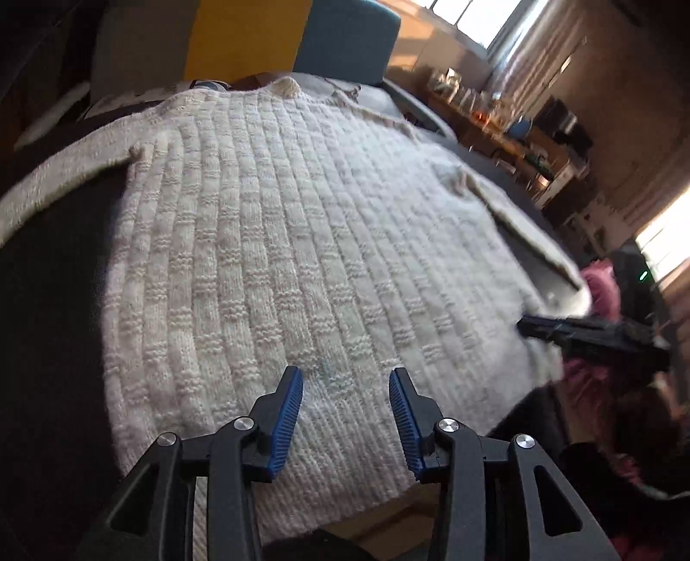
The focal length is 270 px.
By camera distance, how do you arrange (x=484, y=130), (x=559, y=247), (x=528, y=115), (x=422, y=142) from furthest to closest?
1. (x=528, y=115)
2. (x=484, y=130)
3. (x=559, y=247)
4. (x=422, y=142)

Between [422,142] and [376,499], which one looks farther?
[422,142]

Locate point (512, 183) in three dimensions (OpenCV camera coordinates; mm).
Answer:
(484, -341, 601)

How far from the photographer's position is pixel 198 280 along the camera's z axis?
141 millimetres

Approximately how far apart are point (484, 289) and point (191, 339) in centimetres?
25.4

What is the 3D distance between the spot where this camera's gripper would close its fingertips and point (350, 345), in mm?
29

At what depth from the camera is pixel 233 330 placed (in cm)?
13.5

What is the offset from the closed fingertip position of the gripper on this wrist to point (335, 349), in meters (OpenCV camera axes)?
(-0.006, -0.007, 0.023)

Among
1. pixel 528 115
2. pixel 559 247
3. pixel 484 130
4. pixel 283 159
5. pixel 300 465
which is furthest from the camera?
pixel 528 115

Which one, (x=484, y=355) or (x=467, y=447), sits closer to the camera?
(x=467, y=447)

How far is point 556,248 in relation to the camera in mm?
480

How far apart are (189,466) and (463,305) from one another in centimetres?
22.0

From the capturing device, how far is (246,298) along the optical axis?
14.8 cm

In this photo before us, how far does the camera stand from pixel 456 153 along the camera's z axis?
19.98 inches

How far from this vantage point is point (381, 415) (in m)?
0.143

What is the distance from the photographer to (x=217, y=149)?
8.09 inches

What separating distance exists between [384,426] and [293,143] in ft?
0.940

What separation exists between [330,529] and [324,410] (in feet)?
0.231

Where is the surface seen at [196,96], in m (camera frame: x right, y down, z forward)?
(-0.204, -0.282, 0.237)

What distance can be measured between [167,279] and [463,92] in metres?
1.513

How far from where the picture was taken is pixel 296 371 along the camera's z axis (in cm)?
11.5

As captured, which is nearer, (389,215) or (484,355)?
(484,355)

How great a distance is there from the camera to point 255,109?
27.1 cm

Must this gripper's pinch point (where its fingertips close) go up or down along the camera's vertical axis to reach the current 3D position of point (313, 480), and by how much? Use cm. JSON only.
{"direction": "down", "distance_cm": 5.6}

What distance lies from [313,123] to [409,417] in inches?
14.10

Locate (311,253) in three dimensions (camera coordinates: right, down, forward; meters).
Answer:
(-0.024, -0.034, 0.184)

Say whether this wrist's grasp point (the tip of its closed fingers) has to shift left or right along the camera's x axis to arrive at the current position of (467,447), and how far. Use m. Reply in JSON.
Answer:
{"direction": "right", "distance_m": 0.037}
